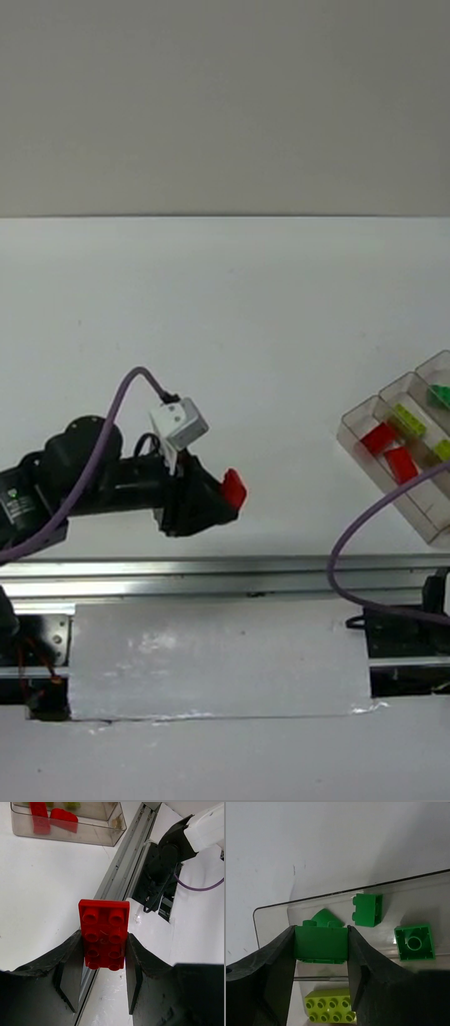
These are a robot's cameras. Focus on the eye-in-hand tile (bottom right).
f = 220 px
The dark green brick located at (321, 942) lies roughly 0.015 metres from the fingertips.
